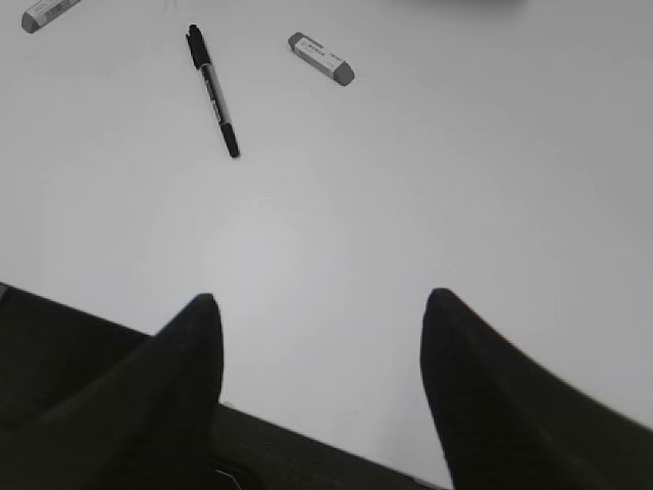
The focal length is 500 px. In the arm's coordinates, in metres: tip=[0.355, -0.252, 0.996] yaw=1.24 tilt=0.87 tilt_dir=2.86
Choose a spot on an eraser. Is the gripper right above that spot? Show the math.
Eraser: pixel (320, 56)
Spot straight below the gripper: (338, 411)
Gap right in the picture ~ -0.007 m
Gap up in the picture ~ 0.280 m
Picture right, in the arm's axes = (cos(yaw), sin(yaw)) = (cos(1.24), sin(1.24)) = (0.325, 0.946)
Picture up, in the arm's axes = (-sin(yaw), cos(yaw)) = (-0.946, 0.325)
Move = gap right * picture right + gap up * picture up = -0.007 * (0.325, 0.946) + 0.280 * (-0.946, 0.325) = (-0.267, 0.084) m
Target = tip + move = (0.355, -0.252) + (-0.267, 0.084) = (0.088, -0.168) m
Distance to move = sqrt((-0.267)**2 + 0.084**2) = 0.280 m
Lined up (within 0.02 m)? 0.280 >= 0.02, so no
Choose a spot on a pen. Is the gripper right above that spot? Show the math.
Pen: pixel (213, 91)
Spot straight below the gripper: (338, 411)
Gap right in the picture ~ -0.096 m
Gap up in the picture ~ 0.247 m
Picture right, in the arm's axes = (cos(yaw), sin(yaw)) = (cos(1.24), sin(1.24)) = (0.325, 0.946)
Picture up, in the arm's axes = (-sin(yaw), cos(yaw)) = (-0.946, 0.325)
Move = gap right * picture right + gap up * picture up = -0.096 * (0.325, 0.946) + 0.247 * (-0.946, 0.325) = (-0.265, -0.011) m
Target = tip + move = (0.355, -0.252) + (-0.265, -0.011) = (0.090, -0.263) m
Distance to move = sqrt((-0.265)**2 + (-0.011)**2) = 0.265 m
Lined up (within 0.02 m)? 0.265 >= 0.02, so no
